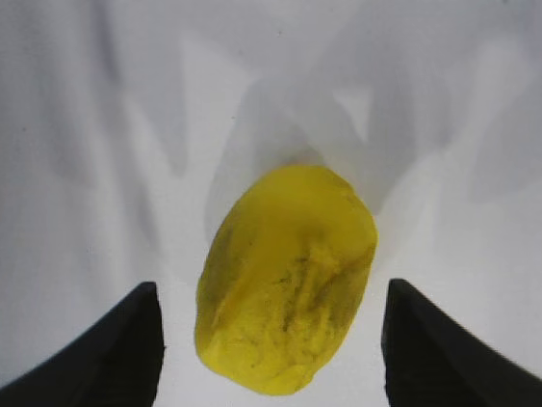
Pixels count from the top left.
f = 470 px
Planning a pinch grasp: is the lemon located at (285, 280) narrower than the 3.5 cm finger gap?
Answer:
no
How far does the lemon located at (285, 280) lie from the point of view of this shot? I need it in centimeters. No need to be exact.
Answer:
~13 cm
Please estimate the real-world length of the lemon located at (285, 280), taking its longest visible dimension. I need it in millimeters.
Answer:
~71 mm
